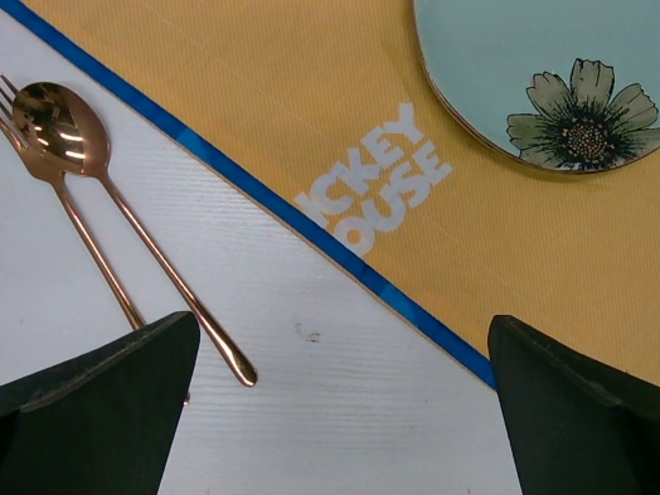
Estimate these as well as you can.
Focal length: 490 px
the spoon @ [59, 126] distance from lens (inches): 10.6
gripper approach offset of the pale blue plate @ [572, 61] (inches): 8.4
the spoon @ [59, 126] lateral displacement from the fingertips (inches): 6.4 left
